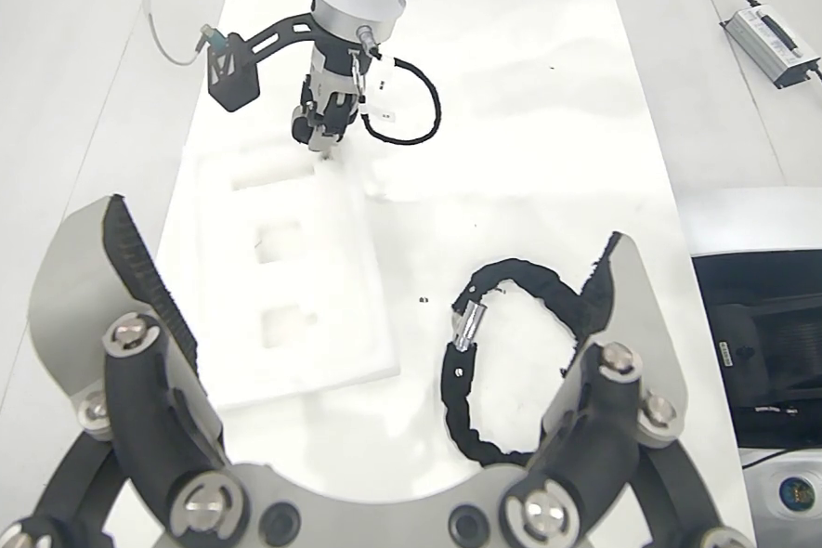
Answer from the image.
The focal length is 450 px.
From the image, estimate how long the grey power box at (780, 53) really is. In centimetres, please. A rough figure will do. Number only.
28

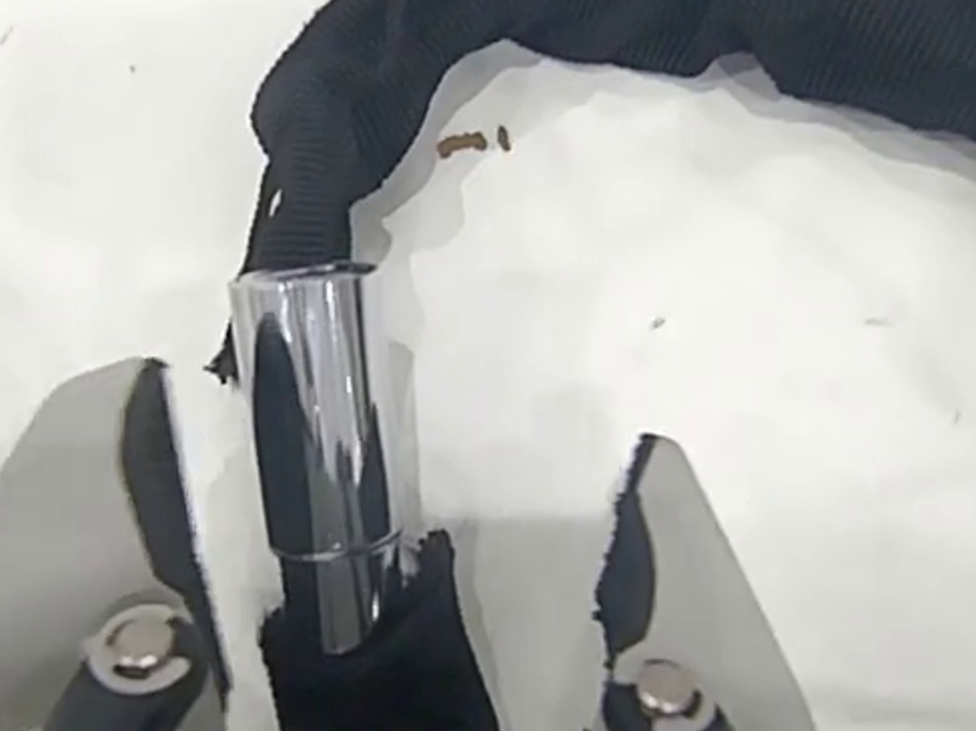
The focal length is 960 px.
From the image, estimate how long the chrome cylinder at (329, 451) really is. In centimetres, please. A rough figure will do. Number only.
5

